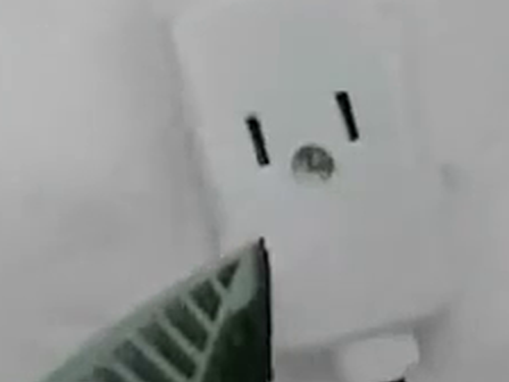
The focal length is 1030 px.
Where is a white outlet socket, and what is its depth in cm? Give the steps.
Position in the image: (316, 169)
Edge pixels: (213, 192), (413, 130)
Size in the image = √((413 - 213)² + (192 - 130)²) = 209 px
True size ≈ 2.9 cm
Depth = focal length · true size / size in the image = 1030 · 2.9 / 209 = 14.3 cm
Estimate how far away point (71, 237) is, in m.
0.144
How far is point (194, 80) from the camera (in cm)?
13.9
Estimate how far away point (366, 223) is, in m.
0.141
